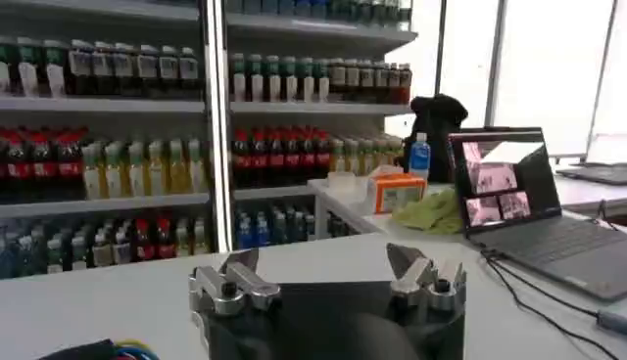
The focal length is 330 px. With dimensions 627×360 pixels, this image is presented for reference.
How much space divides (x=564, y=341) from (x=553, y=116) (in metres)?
3.045

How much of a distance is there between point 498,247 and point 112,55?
1347 mm

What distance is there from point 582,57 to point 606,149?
92.6 centimetres

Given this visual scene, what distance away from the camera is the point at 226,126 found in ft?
3.893

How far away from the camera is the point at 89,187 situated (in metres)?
1.175

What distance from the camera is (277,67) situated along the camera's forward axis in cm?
135.8

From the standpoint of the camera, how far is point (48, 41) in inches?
43.40

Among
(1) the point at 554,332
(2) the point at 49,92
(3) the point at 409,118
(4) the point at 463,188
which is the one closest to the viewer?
(1) the point at 554,332

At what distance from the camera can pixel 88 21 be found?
1.235 metres

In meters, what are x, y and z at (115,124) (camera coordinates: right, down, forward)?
(-0.917, -0.278, 1.457)

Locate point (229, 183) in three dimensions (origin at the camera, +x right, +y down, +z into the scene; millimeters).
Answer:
(-335, -10, 1238)

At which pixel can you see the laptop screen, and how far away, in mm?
[505, 176], 763 mm

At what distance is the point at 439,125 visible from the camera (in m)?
1.318

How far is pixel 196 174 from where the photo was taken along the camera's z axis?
128.9 cm

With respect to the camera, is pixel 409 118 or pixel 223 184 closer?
pixel 223 184

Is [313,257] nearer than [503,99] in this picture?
Yes

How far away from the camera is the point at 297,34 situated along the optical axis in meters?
1.438

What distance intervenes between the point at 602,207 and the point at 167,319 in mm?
951
